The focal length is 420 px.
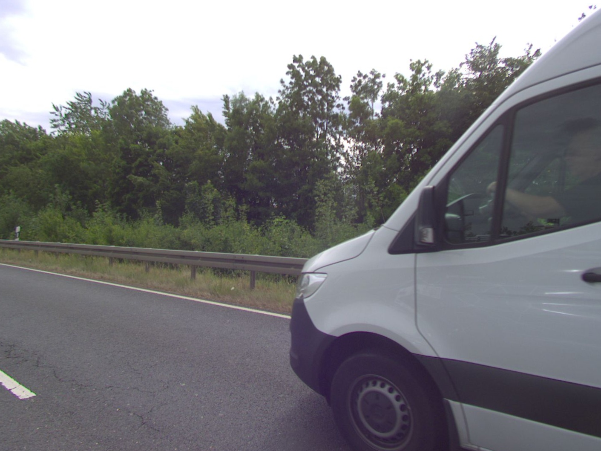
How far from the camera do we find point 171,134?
93.6ft

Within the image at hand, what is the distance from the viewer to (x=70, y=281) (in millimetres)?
10373

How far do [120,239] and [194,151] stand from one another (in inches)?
390

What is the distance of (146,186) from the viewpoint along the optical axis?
2401 centimetres

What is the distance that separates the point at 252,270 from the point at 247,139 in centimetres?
1515

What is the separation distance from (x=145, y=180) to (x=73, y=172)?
26.8 feet

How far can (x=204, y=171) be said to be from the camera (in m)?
23.9

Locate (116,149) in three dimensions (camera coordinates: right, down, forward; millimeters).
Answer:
(-13117, -5198, 29227)

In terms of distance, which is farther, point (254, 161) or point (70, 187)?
point (70, 187)

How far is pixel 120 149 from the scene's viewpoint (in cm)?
2645

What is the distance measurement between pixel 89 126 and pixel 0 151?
16983 mm

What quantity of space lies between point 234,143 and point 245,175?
1803mm

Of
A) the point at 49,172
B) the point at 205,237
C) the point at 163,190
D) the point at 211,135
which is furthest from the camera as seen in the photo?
the point at 49,172

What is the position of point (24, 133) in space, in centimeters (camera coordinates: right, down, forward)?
(-2909, -937, 4269)

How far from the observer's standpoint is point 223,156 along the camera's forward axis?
23.0 meters

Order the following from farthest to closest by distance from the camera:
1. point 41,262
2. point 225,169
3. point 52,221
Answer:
point 225,169, point 52,221, point 41,262

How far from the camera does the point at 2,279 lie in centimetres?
1087

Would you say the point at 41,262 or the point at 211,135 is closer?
the point at 41,262

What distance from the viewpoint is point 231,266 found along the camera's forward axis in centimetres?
851

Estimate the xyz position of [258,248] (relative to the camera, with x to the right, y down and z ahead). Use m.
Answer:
(-1.25, 0.64, 12.11)

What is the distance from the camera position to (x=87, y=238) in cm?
1937

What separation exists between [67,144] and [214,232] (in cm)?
2480

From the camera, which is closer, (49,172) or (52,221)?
(52,221)
